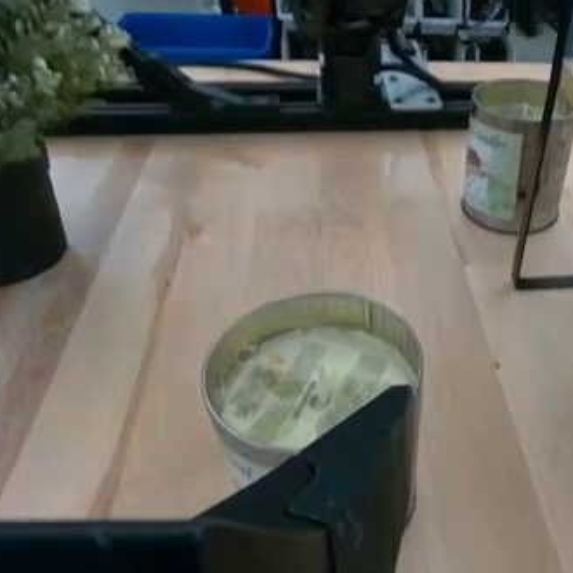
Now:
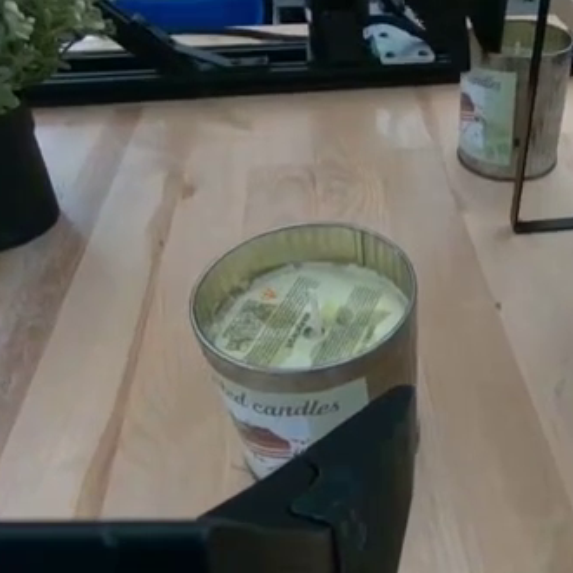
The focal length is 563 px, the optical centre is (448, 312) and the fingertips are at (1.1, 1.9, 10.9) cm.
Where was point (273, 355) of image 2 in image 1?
[279, 425]
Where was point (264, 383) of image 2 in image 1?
[271, 459]
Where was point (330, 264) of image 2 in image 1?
[337, 330]
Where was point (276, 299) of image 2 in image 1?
[284, 365]
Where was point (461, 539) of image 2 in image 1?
out of view
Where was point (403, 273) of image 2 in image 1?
[410, 346]
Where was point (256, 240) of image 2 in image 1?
[267, 306]
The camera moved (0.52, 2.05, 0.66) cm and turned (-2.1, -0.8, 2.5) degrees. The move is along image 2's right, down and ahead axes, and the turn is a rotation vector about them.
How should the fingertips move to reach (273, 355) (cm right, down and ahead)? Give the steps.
Same point in image 1: (279, 425)
Lens distortion: small
Without the rotation = (279, 425) rotated by (2.1, 0.8, -2.5) degrees = (293, 410)
Disparity in y = 410 - 355 = 55 px
Pixels from centre = 410 - 312 = 98 px
Depth = (focal length * move down - pixels from centre * move ahead) / disparity = (563 * 2.05 - 98 * 0.66) / 55 = (1154.15 - 64.68) / 55 = 1089.47 / 55 = 19.8 cm
Right of the camera = (x - centre x) * depth / focal length = (273 - 448) * 19.8 / 563 = -6.2 cm
Down from the camera = (y - centre y) * depth / focal length = (355 - 312) * 19.8 / 563 = 1.5 cm
Offset = (right, down, depth) - fingertips = (-6.2, 1.5, 19.8) - (1.1, 1.9, 10.9) = (-7.3, -0.4, 8.9) cm
Would the fingertips close on that exact spot? no
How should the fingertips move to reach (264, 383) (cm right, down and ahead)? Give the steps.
Same point in image 1: (271, 459)
Lens distortion: small
Without the rotation = (271, 459) rotated by (2.1, 0.8, -2.5) degrees = (287, 444)
Disparity in y = 444 - 383 = 61 px
Pixels from centre = 444 - 312 = 132 px
Depth = (focal length * move down - pixels from centre * move ahead) / disparity = (563 * 2.05 - 132 * 0.66) / 61 = (1154.15 - 87.12) / 61 = 1067.03 / 61 = 17.5 cm
Right of the camera = (x - centre x) * depth / focal length = (264 - 448) * 17.5 / 563 = -5.7 cm
Down from the camera = (y - centre y) * depth / focal length = (383 - 312) * 17.5 / 563 = 2.2 cm
Offset = (right, down, depth) - fingertips = (-5.7, 2.2, 17.5) - (1.1, 1.9, 10.9) = (-6.8, 0.3, 6.6) cm
Would the fingertips close on that exact spot? no
